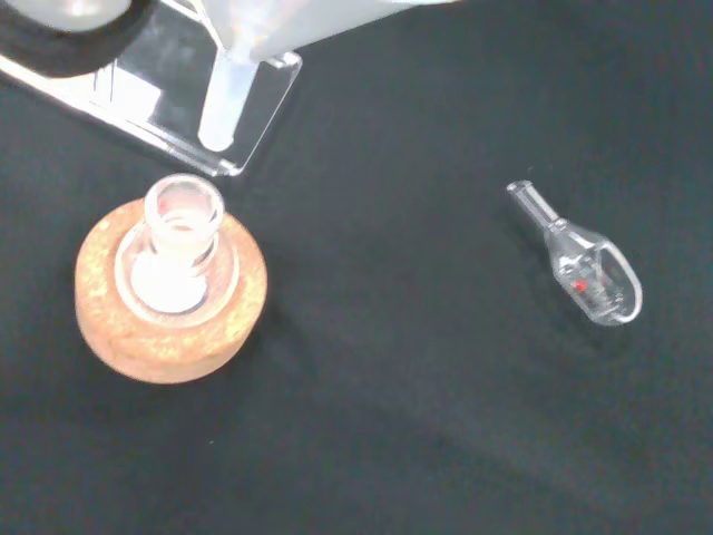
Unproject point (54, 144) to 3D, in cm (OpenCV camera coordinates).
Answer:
(-14.7, -6.0, 33.1)

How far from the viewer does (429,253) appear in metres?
0.387

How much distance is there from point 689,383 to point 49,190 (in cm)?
37.3

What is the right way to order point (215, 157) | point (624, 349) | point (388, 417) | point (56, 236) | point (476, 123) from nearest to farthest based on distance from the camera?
point (56, 236) < point (388, 417) < point (215, 157) < point (624, 349) < point (476, 123)

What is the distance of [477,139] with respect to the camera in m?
0.441

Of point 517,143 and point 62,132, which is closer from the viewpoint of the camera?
point 62,132

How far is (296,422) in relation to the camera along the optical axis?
315 millimetres

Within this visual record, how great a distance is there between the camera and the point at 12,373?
281mm

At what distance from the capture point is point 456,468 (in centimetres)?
33.5

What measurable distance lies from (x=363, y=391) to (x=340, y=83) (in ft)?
0.639

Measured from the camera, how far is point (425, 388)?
348mm

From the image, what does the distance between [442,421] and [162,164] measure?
193mm

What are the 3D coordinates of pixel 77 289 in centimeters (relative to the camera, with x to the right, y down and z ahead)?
(-11.4, 0.8, 27.7)

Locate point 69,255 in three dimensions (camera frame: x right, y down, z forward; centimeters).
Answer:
(-13.1, -0.6, 31.0)

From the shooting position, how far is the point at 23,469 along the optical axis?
0.877 feet

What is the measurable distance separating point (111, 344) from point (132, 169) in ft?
0.340

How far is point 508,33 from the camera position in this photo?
1.647 ft

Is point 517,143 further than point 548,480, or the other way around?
point 517,143

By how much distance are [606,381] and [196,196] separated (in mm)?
263

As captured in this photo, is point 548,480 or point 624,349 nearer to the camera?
point 548,480

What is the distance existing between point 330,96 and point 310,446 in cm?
21.0

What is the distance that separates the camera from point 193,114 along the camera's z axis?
367 mm

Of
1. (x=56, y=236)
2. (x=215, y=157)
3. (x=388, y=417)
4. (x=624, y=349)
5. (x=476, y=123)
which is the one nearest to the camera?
(x=56, y=236)
